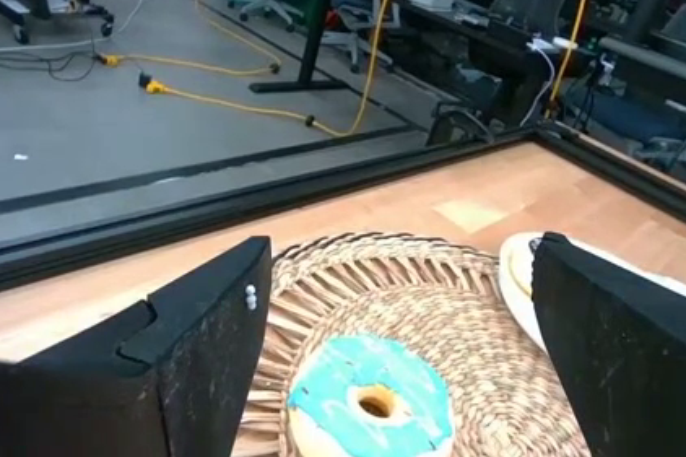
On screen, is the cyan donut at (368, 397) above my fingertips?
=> Nope.
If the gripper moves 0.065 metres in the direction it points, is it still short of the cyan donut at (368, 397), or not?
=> Yep.
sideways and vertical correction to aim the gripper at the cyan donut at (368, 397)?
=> 0.004 metres to the left and 0.131 metres down.
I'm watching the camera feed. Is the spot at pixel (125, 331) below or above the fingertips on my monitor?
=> Below.
